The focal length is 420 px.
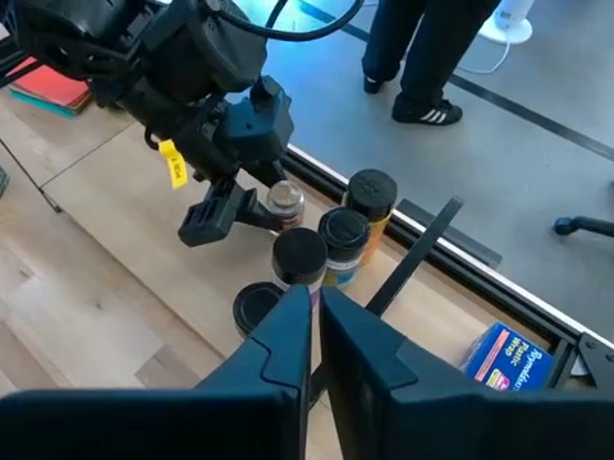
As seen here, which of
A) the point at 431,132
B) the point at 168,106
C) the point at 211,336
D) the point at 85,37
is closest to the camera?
the point at 85,37

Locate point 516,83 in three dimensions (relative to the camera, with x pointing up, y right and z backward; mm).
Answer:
(671, 951, -1958)

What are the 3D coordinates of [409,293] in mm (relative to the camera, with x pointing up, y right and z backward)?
(-74, 119, -493)

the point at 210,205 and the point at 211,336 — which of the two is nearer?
the point at 210,205

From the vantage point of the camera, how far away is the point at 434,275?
0.51 metres

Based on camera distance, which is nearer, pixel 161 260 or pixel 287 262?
pixel 287 262

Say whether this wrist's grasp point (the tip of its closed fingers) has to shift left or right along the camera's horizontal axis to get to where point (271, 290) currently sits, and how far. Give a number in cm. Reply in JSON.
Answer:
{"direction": "left", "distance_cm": 3.0}

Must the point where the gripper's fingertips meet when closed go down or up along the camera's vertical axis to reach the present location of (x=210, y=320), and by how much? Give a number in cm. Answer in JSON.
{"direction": "down", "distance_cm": 7.2}

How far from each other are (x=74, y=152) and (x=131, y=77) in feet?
1.07

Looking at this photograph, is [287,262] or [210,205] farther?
[210,205]

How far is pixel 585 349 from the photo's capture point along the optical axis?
1.475 ft

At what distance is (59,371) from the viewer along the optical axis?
16.25 inches

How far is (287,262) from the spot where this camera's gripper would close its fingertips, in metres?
0.22

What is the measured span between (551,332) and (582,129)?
5.606 ft

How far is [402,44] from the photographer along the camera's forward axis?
1.71 metres

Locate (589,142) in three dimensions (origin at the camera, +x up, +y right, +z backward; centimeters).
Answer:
(36.1, 115.5, -177.9)

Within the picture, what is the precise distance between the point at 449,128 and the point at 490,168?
24.3 cm

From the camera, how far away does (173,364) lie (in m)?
0.43

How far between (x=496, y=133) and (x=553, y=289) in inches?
27.65

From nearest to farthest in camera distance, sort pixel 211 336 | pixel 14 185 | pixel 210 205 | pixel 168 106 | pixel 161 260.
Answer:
pixel 168 106 → pixel 210 205 → pixel 211 336 → pixel 161 260 → pixel 14 185

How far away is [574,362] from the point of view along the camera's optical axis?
444mm

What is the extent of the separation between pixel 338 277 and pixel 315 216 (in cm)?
12.4

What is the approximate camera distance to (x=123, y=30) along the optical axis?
0.976 ft

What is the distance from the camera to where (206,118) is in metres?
0.35

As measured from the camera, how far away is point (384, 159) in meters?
1.66

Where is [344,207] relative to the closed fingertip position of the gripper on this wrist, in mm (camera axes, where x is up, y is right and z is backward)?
(39, 30, -256)

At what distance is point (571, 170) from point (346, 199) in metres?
1.65
